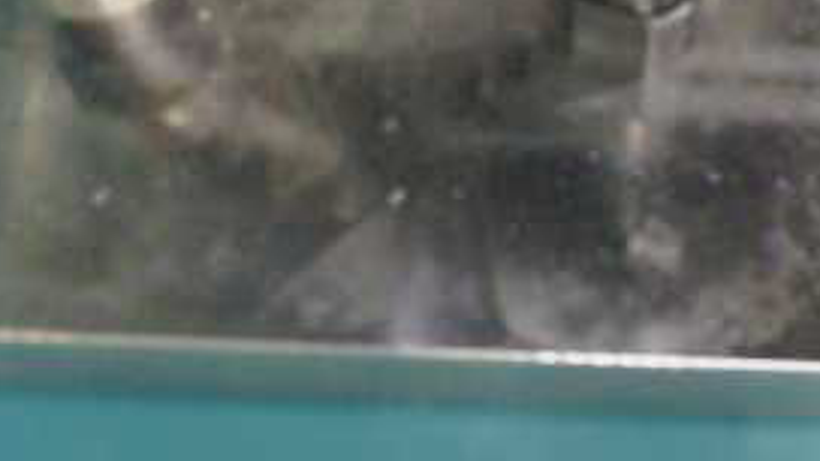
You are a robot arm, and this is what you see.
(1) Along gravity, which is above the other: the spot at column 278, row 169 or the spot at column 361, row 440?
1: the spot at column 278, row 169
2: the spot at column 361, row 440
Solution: 1
